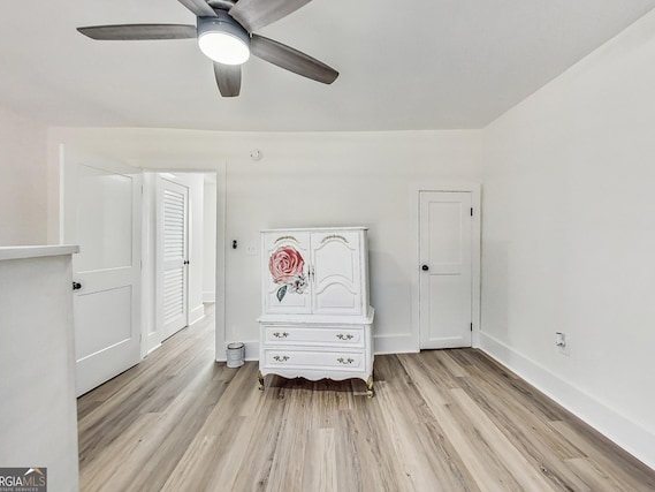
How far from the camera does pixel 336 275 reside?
7.71 feet

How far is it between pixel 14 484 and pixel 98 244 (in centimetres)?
210

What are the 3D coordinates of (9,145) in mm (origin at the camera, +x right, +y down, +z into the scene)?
(-2747, -870, 2670)

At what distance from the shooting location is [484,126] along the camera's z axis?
9.62 feet

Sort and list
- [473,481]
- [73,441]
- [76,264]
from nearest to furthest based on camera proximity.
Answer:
[73,441], [473,481], [76,264]

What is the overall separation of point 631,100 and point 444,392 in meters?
2.25

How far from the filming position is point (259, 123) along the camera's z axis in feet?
9.30

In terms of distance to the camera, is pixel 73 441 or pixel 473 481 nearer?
pixel 73 441

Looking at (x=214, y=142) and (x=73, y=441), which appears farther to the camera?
(x=214, y=142)

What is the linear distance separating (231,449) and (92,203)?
2184mm

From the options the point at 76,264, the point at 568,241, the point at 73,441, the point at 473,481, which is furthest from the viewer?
the point at 76,264

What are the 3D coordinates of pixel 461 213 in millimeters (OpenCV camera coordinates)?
(1442, -347, 3054)

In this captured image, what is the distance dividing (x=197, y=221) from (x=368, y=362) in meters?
3.36

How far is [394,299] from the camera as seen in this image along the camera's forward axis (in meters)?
3.05

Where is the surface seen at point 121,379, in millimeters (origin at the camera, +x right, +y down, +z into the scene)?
(-1800, 1172, 2651)

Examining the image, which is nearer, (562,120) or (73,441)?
(73,441)

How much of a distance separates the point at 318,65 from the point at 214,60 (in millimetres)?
505

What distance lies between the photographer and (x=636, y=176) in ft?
5.08

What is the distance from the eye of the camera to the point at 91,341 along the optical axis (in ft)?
8.22

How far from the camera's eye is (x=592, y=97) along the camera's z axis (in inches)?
70.1

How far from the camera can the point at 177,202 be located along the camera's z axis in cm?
378

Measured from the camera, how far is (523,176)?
2438 mm

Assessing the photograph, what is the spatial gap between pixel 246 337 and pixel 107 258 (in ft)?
4.67
